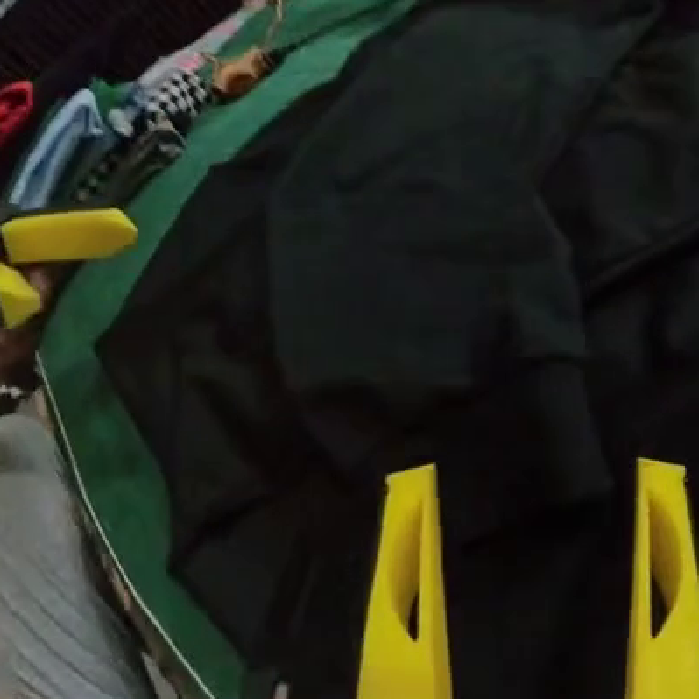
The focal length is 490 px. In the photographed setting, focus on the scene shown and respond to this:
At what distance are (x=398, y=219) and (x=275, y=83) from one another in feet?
1.39

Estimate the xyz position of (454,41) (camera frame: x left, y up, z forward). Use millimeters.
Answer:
(-61, 249, 364)

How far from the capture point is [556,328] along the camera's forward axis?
8.06 inches

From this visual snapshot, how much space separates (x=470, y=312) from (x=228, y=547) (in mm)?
175

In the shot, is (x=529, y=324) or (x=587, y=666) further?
(x=529, y=324)

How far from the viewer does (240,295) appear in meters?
0.33

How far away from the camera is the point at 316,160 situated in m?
0.36

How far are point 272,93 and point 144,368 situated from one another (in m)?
0.38

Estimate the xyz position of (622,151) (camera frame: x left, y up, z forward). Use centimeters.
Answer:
(-13.4, 11.4, 23.1)

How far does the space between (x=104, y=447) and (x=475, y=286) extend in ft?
1.03

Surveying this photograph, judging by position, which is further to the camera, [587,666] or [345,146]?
[345,146]

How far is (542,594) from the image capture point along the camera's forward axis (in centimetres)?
16.2

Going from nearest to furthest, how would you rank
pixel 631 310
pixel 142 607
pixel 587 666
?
pixel 587 666 < pixel 631 310 < pixel 142 607

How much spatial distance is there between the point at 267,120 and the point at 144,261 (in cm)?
19.2

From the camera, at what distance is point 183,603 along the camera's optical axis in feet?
0.88

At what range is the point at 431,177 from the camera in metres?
0.29

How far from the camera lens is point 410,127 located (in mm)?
322

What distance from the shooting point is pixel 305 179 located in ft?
1.16

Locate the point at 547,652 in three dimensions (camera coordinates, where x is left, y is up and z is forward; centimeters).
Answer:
(-6.9, -11.3, 15.0)

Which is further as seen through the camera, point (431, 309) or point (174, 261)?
point (174, 261)

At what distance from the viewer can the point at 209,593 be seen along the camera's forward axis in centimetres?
25.3

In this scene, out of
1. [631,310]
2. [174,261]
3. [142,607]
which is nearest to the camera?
[631,310]

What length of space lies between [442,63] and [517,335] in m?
0.25
